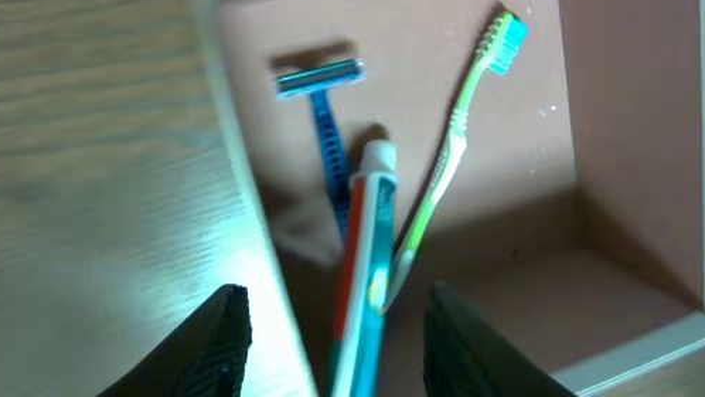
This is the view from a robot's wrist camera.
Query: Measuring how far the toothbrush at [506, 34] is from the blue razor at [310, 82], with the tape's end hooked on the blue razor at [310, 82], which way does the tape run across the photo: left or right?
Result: right
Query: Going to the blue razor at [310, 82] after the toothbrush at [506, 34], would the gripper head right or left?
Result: left
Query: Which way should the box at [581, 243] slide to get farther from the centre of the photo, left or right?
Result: right
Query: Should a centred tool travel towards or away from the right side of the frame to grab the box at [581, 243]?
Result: towards
